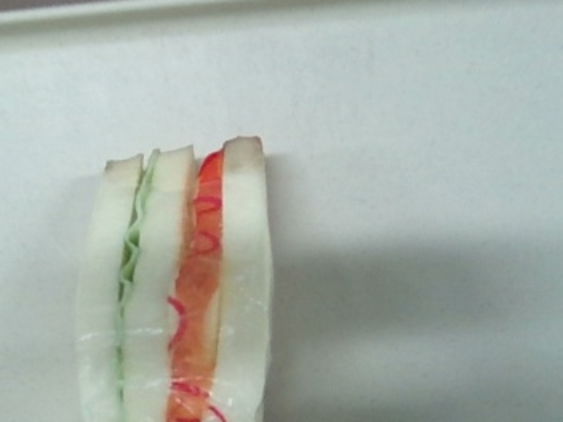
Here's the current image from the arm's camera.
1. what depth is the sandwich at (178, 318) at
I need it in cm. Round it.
14 centimeters.
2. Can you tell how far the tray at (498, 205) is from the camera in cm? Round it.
22 centimeters.
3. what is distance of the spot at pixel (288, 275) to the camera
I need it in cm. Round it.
21 centimeters.
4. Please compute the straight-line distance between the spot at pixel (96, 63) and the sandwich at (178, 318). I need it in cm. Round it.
11 centimeters.
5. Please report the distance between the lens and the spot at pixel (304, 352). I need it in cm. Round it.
22 centimeters.
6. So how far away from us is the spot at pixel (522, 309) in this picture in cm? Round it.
22 centimeters.
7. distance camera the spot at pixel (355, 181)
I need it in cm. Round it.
22 centimeters.
